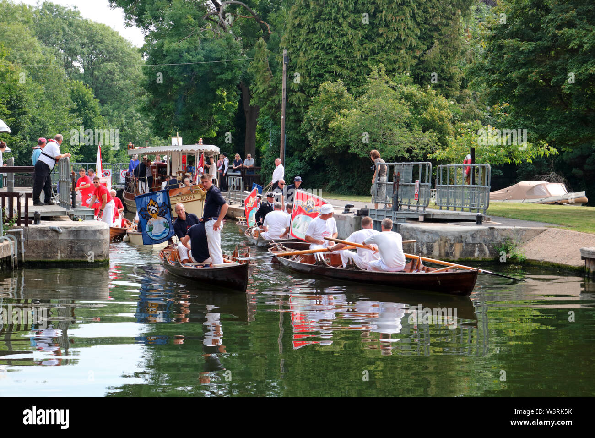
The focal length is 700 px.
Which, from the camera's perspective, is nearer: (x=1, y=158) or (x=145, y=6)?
(x=1, y=158)

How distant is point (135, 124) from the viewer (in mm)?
75750

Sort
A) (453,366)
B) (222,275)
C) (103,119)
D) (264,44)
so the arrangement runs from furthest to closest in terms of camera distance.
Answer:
(103,119) → (264,44) → (222,275) → (453,366)

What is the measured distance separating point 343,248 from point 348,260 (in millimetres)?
271

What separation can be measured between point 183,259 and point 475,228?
7.30 meters

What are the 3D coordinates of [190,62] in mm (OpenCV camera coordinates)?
(-6453, -9398, 42031)

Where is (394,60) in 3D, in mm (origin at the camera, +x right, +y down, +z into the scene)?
(4948, -8044, 35562)

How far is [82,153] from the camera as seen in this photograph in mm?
65000

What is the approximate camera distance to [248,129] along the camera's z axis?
46312 millimetres

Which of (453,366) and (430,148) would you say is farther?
(430,148)

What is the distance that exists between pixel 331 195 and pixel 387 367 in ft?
87.8

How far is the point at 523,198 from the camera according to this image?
34.5m

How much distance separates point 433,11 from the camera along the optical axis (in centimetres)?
3606

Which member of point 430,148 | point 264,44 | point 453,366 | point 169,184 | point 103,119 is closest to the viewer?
point 453,366

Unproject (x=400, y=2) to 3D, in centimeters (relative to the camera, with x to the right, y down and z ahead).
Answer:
(516, -1086, 3509)

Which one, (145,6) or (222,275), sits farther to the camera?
(145,6)

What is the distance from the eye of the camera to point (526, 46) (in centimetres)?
2123

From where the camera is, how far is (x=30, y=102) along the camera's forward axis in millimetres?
48188

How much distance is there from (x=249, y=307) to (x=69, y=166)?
8.64 metres

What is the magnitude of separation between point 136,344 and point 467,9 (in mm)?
33395

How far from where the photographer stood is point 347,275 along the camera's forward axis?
13.6 m

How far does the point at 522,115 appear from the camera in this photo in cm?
2295

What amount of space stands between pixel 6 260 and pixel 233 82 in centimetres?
2984
